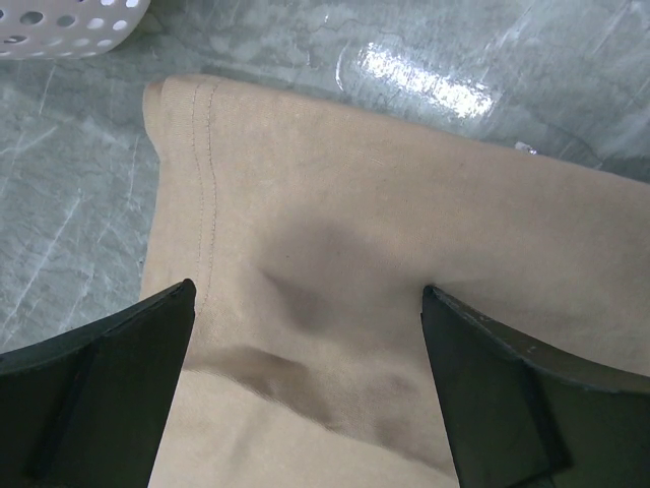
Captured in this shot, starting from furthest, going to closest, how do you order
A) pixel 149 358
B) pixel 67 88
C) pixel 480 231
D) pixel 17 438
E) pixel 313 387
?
pixel 67 88 > pixel 313 387 > pixel 480 231 > pixel 149 358 > pixel 17 438

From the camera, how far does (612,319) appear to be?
12.6 centimetres

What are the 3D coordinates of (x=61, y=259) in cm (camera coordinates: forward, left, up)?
(24.4, 16.3, -0.8)

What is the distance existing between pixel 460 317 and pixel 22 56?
183 mm

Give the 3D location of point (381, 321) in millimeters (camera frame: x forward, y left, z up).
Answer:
(161, -23, -30)

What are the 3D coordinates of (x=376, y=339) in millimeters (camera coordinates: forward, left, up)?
(164, -22, -38)

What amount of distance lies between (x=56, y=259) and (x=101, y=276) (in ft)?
0.132

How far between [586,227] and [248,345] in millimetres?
148

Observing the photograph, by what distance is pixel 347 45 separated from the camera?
0.143 meters

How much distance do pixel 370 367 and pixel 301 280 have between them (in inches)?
1.86

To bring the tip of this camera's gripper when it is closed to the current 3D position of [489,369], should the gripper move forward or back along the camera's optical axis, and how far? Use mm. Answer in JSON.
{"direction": "back", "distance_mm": 59}

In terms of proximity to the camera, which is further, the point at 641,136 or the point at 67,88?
the point at 67,88

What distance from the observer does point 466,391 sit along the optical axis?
0.104 meters

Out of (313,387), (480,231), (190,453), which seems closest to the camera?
(480,231)

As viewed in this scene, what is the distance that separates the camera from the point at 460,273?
5.62 inches

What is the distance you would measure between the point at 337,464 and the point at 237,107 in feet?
0.551

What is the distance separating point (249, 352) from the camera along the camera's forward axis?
0.638 feet

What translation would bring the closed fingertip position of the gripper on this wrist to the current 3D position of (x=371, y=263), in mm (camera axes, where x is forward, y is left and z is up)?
(7, -25, 11)

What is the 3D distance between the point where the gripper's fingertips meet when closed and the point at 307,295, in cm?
2.3

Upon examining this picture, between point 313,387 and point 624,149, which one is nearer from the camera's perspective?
point 624,149

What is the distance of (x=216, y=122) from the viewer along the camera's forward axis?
167 mm

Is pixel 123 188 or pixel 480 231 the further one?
pixel 123 188

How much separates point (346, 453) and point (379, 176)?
12.8 cm

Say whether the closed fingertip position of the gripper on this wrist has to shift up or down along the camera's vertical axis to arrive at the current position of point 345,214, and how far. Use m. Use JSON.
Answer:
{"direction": "up", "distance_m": 0.030}

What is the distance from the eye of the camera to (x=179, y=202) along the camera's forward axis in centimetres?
19.1

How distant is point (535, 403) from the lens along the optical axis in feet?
0.232

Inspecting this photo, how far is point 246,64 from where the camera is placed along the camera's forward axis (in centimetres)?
16.1
